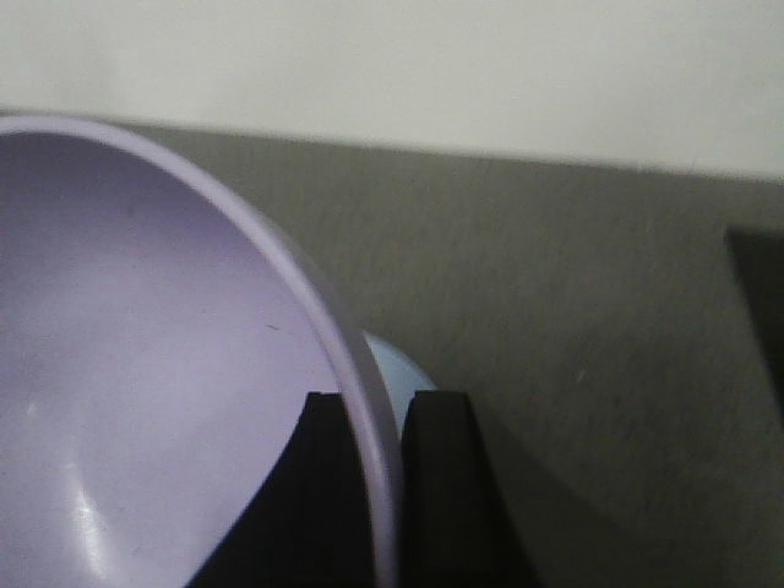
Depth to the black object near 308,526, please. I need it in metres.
0.075
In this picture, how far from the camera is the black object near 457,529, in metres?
0.079
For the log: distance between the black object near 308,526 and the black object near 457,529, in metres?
0.019
